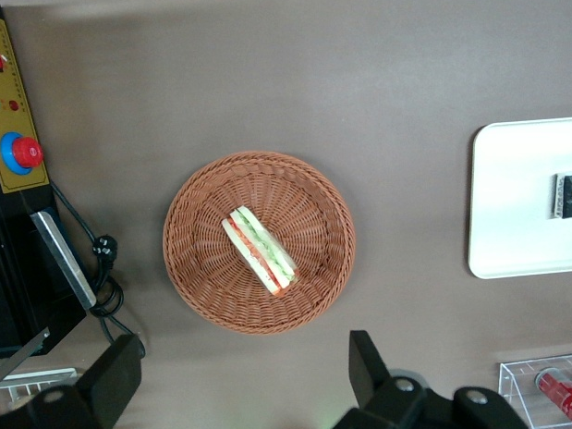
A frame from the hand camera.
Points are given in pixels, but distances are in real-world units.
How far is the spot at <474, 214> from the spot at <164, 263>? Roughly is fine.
That's roughly 53cm.
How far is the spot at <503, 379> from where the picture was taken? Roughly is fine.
It's roughly 68cm from the lens.
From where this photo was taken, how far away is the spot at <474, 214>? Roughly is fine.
60cm.
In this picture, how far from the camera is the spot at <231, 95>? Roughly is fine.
Roughly 55cm from the viewpoint.
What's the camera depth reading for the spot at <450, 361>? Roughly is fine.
I'd estimate 67cm.
